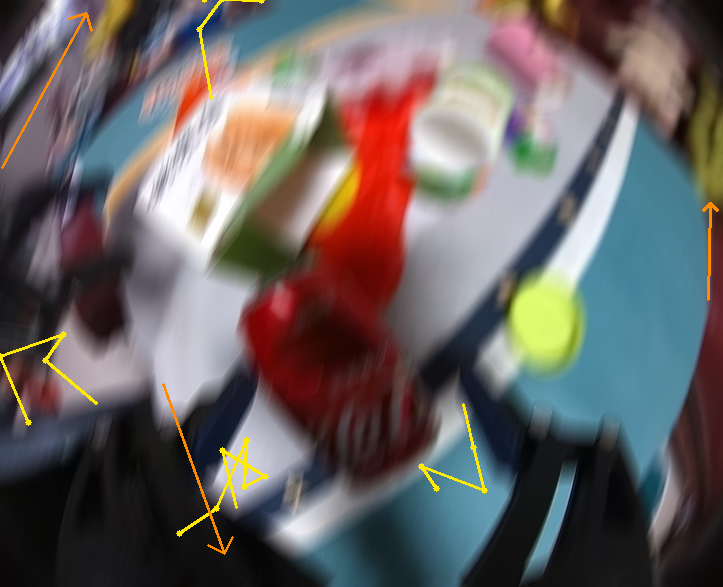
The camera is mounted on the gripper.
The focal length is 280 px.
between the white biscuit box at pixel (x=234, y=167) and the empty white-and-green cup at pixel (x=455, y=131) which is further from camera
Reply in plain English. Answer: For the white biscuit box at pixel (x=234, y=167) versus the empty white-and-green cup at pixel (x=455, y=131), the deeper object is the empty white-and-green cup.
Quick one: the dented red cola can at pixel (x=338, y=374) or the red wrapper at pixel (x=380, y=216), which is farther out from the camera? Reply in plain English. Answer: Measured from the camera, the farther of the red wrapper at pixel (x=380, y=216) and the dented red cola can at pixel (x=338, y=374) is the red wrapper.
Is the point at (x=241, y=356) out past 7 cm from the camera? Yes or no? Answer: Yes
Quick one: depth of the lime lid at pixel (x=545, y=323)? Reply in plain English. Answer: The range from the camera to the lime lid at pixel (x=545, y=323) is 14.1 cm.
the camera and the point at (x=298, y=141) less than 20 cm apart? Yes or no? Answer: Yes
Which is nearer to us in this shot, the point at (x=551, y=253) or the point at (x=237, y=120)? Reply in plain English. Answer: Of the two, the point at (x=551, y=253) and the point at (x=237, y=120), the one nearest the camera is the point at (x=237, y=120).
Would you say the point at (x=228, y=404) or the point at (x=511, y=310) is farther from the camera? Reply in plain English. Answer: From the camera's viewpoint, the farther of the point at (x=228, y=404) and the point at (x=511, y=310) is the point at (x=511, y=310).
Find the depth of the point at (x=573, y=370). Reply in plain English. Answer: The point at (x=573, y=370) lies at roughly 13.5 cm from the camera.
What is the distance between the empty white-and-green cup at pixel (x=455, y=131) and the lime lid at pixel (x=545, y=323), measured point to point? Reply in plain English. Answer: In the real scene, the empty white-and-green cup at pixel (x=455, y=131) and the lime lid at pixel (x=545, y=323) are separated by 12.4 cm, point to point.
